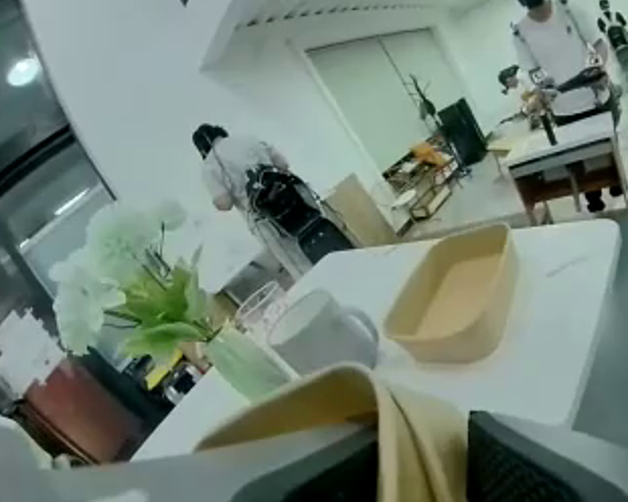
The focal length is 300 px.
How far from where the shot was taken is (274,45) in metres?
3.210

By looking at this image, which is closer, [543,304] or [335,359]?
[543,304]

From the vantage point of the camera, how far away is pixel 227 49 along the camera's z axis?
9.684 feet

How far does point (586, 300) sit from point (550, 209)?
2.069m

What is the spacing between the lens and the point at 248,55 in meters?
3.054

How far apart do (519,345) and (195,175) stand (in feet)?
9.506

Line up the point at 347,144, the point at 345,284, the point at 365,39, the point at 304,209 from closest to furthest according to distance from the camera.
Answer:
the point at 345,284 → the point at 304,209 → the point at 347,144 → the point at 365,39

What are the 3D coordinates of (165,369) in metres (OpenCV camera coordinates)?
(-1.083, 0.793, 2.176)

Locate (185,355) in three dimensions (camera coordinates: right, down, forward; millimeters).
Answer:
(-934, 706, 2218)

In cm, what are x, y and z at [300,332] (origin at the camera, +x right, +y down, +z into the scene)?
(-1.5, 7.7, 29.7)

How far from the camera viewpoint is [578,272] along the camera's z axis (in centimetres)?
21.1

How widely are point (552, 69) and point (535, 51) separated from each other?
0.130m

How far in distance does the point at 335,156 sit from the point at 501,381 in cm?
343.5

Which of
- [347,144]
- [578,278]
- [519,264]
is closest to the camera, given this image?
[578,278]

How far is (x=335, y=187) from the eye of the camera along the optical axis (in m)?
3.260

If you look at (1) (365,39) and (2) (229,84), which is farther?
(1) (365,39)

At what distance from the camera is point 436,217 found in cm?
337.1

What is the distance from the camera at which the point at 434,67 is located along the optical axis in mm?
4738

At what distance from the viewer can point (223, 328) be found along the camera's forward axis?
35.2cm

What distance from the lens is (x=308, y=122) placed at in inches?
131.18

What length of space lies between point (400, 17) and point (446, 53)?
127.0 cm

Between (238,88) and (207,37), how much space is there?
0.586m

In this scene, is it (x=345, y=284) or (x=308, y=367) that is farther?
(x=345, y=284)
